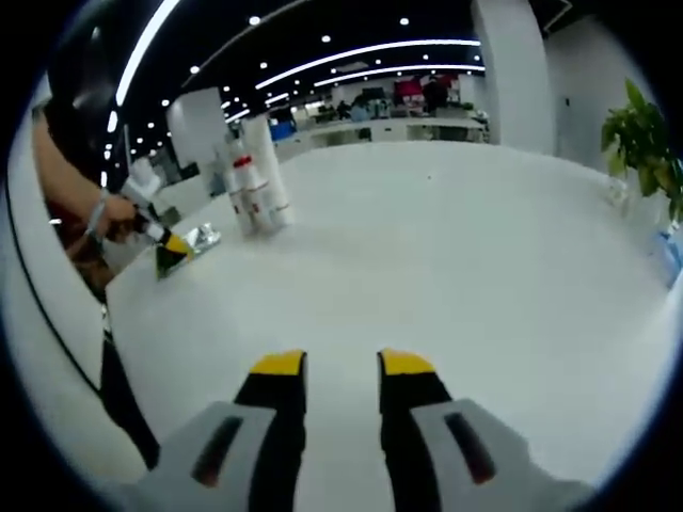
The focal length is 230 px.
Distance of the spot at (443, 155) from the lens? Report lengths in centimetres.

roughly 60.8 cm

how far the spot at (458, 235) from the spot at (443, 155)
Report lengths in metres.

roughly 0.483 m

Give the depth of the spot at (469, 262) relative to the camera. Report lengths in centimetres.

roughly 21.4 cm

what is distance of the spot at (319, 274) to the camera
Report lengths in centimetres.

roughly 24.8 cm

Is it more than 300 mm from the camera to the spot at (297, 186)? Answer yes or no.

yes

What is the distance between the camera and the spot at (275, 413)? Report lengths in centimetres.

roughly 5.7 cm

